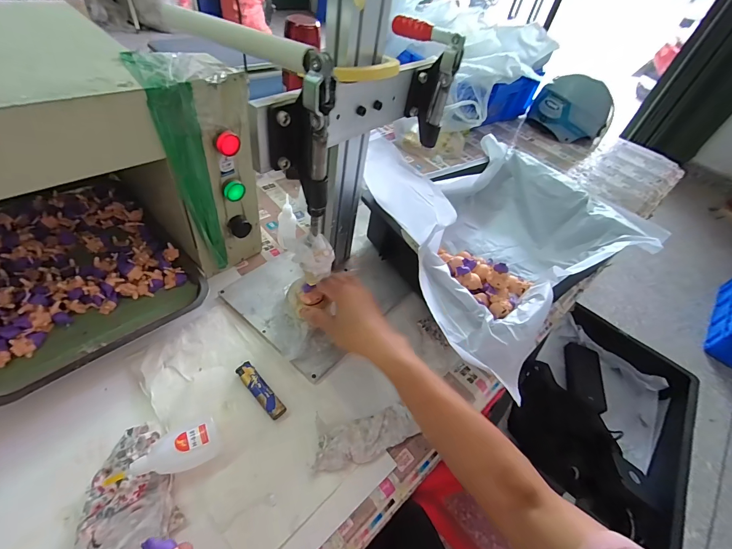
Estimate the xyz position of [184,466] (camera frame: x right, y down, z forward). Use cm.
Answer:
(-18.3, 19.4, 34.2)

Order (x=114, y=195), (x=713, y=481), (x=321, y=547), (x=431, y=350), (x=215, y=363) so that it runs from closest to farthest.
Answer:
1. (x=321, y=547)
2. (x=215, y=363)
3. (x=431, y=350)
4. (x=114, y=195)
5. (x=713, y=481)

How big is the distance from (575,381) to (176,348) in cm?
77.0

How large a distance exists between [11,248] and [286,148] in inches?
17.56

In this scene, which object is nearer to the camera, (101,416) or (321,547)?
(321,547)

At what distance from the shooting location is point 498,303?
1.536 feet

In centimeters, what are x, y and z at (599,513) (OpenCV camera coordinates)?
(38.4, 39.4, 55.8)

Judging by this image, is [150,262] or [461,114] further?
[461,114]

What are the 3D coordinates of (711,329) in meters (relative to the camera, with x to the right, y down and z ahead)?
(1.522, 0.245, 1.494)

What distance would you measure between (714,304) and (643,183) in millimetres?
1191

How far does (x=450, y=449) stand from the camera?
358 millimetres

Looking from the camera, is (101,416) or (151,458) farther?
(101,416)

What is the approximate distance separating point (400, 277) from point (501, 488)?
319 mm

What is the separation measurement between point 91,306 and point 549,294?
2.013ft

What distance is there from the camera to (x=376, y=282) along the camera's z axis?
0.567 metres

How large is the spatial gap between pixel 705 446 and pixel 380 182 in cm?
162.5

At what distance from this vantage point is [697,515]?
3.478ft

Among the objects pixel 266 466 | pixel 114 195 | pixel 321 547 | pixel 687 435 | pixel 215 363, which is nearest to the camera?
pixel 321 547

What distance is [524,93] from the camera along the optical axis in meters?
1.060

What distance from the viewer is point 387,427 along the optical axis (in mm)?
413

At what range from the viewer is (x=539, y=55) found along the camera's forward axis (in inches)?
40.55

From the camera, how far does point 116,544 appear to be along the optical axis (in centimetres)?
30.2

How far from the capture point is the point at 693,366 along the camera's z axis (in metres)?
1.400
